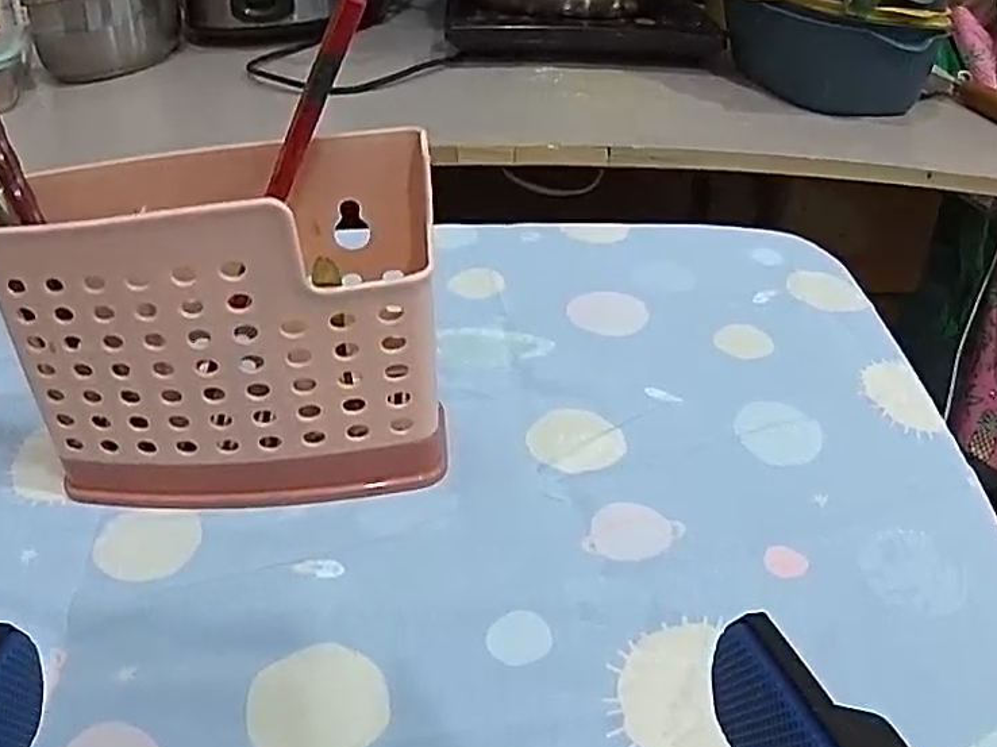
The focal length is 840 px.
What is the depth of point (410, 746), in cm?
27.4
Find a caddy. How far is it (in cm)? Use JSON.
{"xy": [226, 358], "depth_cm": 33.2}
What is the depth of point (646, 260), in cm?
52.0
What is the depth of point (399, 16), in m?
0.948
